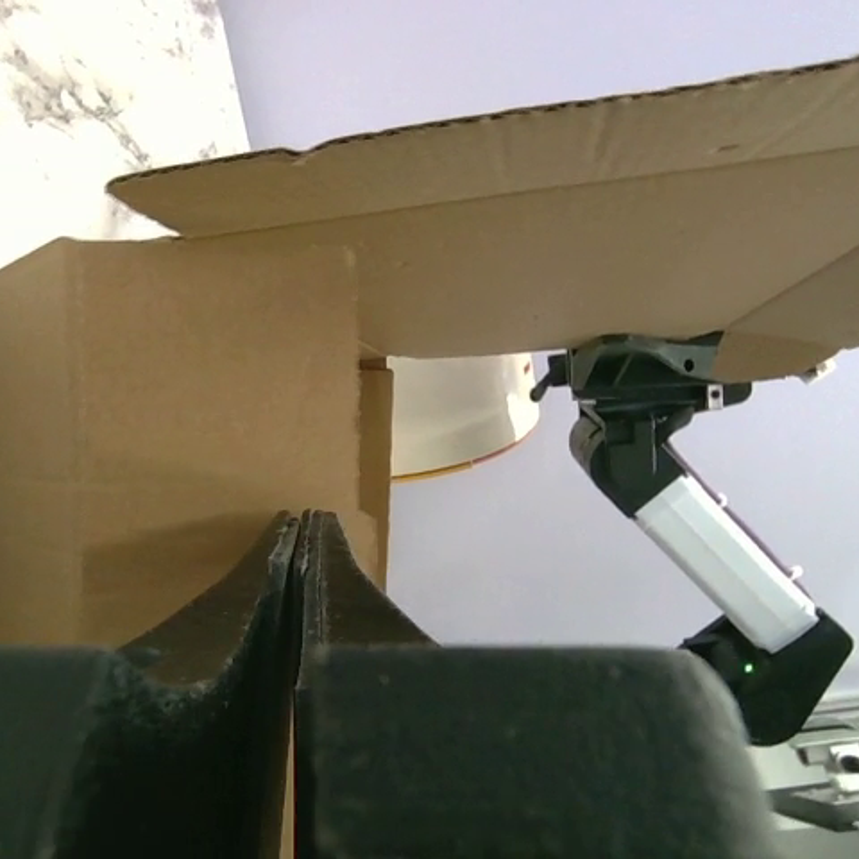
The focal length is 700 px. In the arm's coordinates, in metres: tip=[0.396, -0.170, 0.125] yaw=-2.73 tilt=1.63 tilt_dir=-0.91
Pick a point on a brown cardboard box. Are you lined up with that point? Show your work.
Brown cardboard box: pixel (172, 394)
Where the gripper would land if it went straight down: (188, 547)
Gap right in the image: about -0.030 m
Gap up in the image: about 0.014 m
Image right, in the arm's axes = (cos(yaw), sin(yaw)) = (cos(-2.73), sin(-2.73)) = (-0.916, -0.400)
Image up, in the arm's axes = (-sin(yaw), cos(yaw)) = (0.400, -0.916)
Move = gap right * image right + gap up * image up = -0.030 * (-0.916, -0.400) + 0.014 * (0.400, -0.916) = (0.033, -0.001) m
Goal = tip + move = (0.396, -0.170) + (0.033, -0.001) = (0.429, -0.171) m
Distance to move = sqrt(0.033^2 + (-0.001)^2) = 0.033 m
Lined up (within 0.02 m)? 0.033 >= 0.02, so no
